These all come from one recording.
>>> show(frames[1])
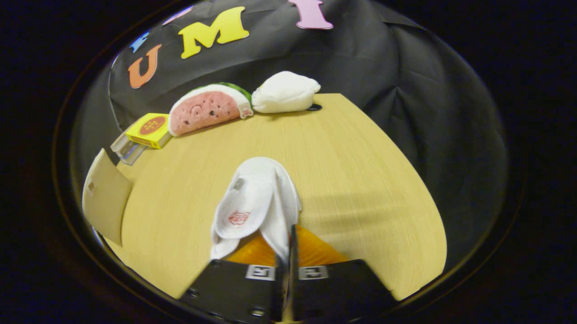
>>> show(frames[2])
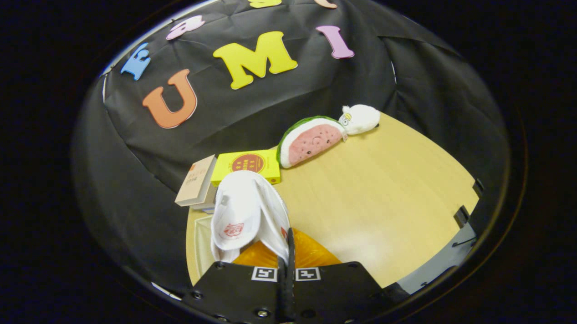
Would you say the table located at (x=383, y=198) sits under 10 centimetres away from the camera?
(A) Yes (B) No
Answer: B
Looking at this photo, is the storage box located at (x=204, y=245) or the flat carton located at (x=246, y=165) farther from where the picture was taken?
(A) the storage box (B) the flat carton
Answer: B
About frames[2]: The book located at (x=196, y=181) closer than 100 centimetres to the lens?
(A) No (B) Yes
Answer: B
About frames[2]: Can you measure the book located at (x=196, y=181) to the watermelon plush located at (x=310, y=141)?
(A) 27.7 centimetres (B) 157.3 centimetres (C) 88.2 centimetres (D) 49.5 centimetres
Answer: D
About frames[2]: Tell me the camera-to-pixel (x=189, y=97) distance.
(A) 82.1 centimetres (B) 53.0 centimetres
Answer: B
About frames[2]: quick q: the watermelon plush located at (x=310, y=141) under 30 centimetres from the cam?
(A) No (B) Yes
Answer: A
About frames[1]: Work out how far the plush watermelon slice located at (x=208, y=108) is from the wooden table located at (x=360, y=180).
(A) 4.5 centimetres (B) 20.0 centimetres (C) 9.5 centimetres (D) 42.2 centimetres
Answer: D
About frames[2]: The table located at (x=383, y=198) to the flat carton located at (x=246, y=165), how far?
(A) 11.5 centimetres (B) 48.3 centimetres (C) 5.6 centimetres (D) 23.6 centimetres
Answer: B
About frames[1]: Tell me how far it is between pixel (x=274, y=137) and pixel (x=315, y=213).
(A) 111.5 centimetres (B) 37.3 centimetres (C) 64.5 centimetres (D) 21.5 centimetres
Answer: D
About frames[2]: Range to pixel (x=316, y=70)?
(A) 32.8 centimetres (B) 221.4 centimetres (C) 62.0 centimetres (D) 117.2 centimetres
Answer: C
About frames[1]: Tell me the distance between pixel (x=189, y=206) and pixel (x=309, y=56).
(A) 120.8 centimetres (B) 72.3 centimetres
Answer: B
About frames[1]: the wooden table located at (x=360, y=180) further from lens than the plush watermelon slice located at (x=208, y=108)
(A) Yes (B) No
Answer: B
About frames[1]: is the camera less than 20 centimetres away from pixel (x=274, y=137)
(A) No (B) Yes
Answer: A
